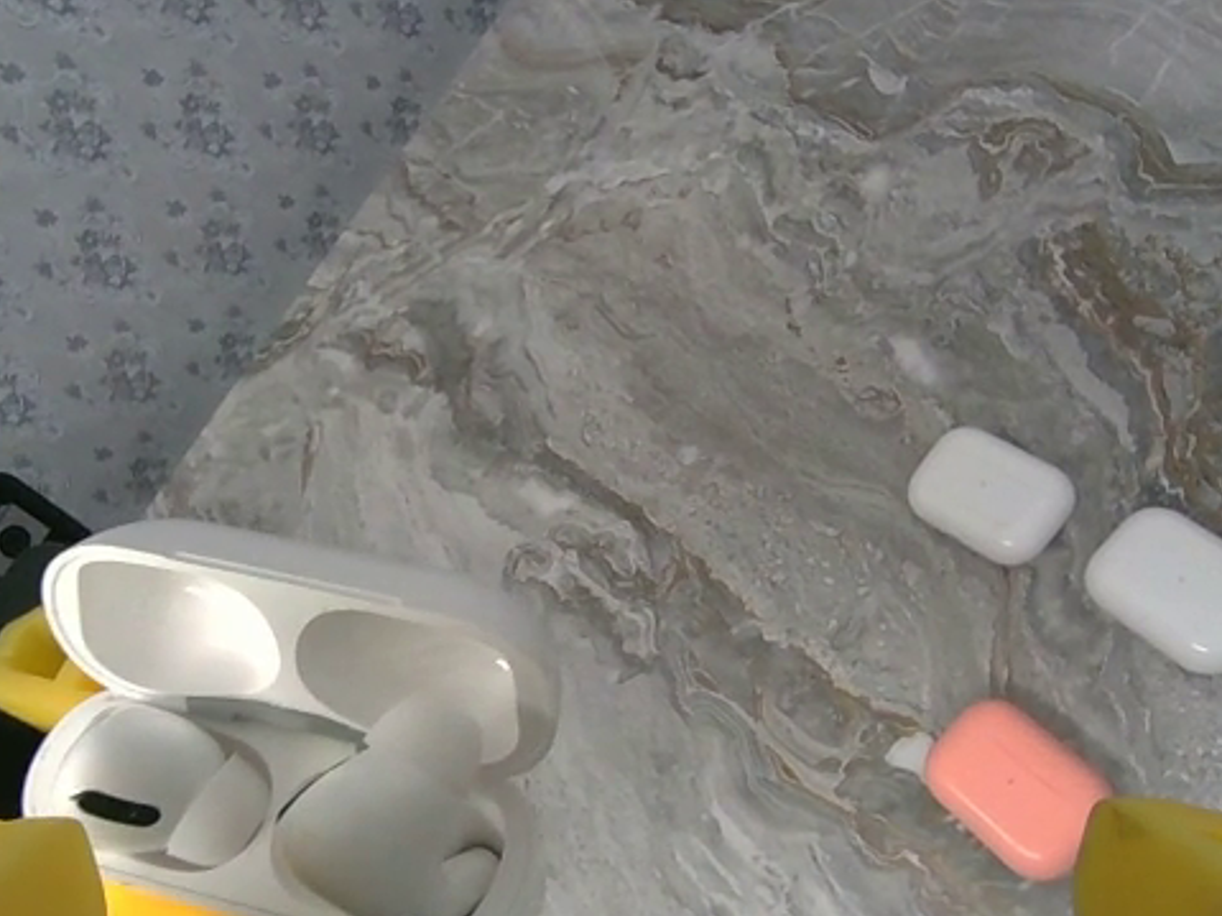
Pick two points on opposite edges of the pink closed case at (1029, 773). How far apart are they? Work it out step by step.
Physical size ≈ 4.4 cm
Opposite edges: (976, 835), (1060, 740)
Size in pixels = √((1060 - 976)² + (835 - 740)²) = 127 px
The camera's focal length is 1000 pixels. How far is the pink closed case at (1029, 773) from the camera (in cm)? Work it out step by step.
Depth = focal length × physical size / size in pixels = 1000 × 4.4 / 127 = 34.6 cm
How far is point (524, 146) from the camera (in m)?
0.66
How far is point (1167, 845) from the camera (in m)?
0.08
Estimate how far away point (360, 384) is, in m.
0.63
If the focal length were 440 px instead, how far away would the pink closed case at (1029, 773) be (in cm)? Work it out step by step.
Depth = focal length × physical size / size in pixels = 440 × 4.4 / 127 = 15.2 cm
